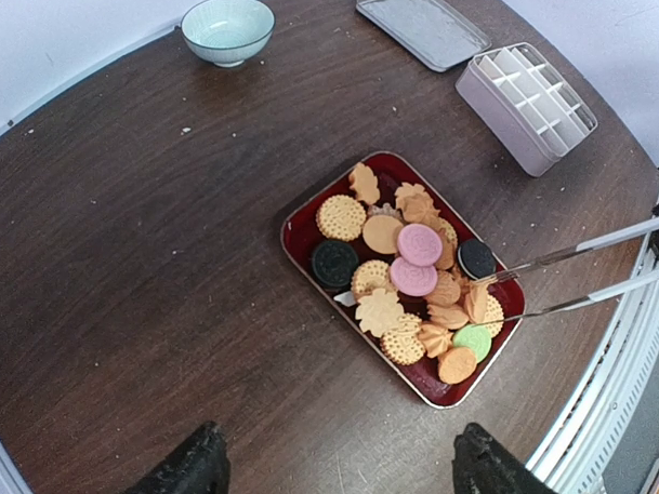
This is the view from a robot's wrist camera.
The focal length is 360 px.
How much distance separates the camera from pixel (56, 259) in centimetres? Say it as you would aloud.
thirty centimetres
In this photo, does pixel (377, 489) lie less than 10 centimetres from the point the shot was taken from? (Y/N)
N
How far does the camera sit from pixel (146, 381) in centimetres? Say it as you would aloud.
twenty-eight centimetres
